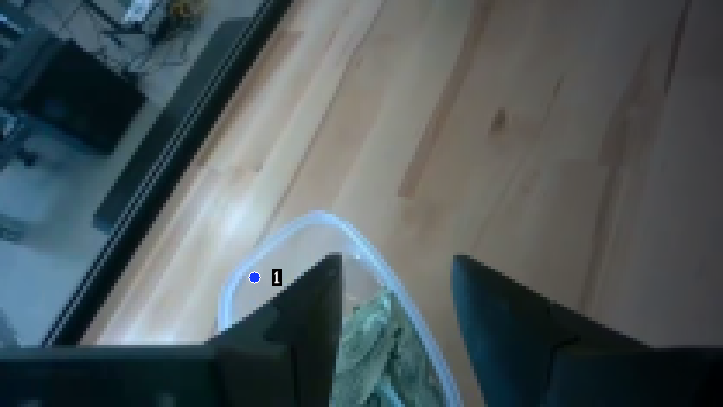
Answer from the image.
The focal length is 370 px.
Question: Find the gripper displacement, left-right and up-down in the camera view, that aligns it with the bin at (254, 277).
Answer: left 9.0cm and down 8.2cm

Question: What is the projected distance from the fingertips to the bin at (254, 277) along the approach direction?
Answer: about 13.3cm

